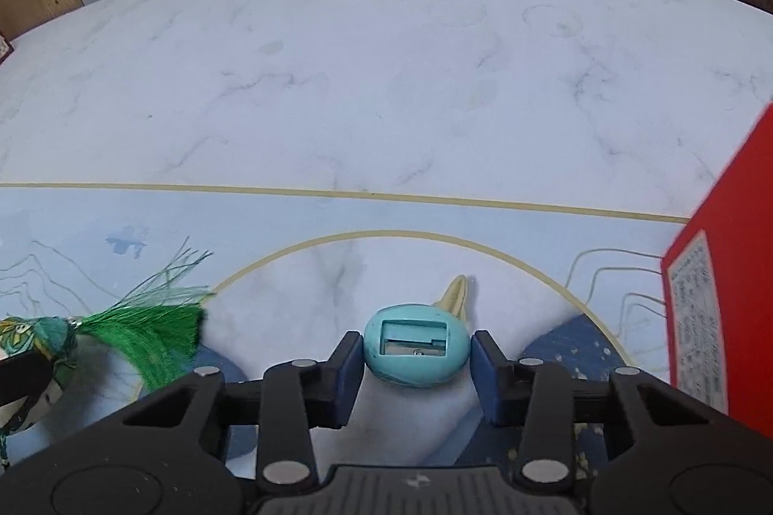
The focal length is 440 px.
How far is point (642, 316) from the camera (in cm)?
18.2
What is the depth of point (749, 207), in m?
0.115
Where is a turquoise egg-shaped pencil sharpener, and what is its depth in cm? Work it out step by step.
Location: (415, 345)
Opposite edges: (416, 304), (416, 386)
Span in the image = 386 - 304 = 82 px
Physical span ≈ 2.8 cm
Depth = focal length × physical span / span in the image = 440 × 2.8 / 82 = 15.0 cm
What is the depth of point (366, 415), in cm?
17.2
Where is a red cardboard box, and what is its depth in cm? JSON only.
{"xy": [766, 262], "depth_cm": 10.4}
